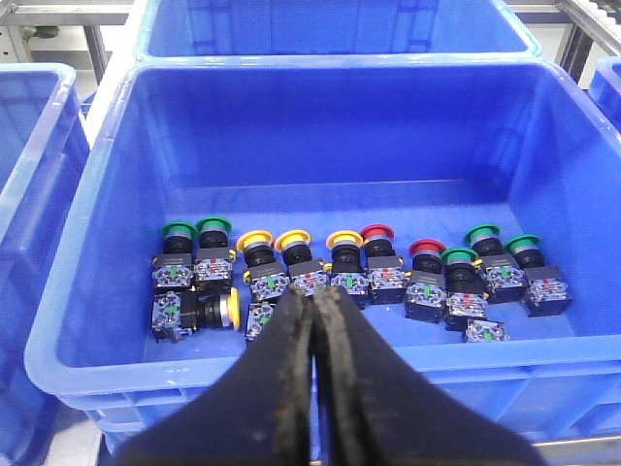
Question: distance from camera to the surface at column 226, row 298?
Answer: 16.9 inches

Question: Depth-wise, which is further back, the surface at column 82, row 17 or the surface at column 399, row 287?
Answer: the surface at column 82, row 17

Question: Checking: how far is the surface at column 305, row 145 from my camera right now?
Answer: 20.8 inches

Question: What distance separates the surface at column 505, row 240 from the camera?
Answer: 20.7 inches

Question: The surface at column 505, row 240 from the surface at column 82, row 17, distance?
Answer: 35.3 inches

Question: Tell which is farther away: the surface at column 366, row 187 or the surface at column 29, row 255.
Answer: the surface at column 366, row 187

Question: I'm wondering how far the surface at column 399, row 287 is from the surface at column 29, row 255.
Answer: 12.0 inches

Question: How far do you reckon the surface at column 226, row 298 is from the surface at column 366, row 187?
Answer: 9.1 inches

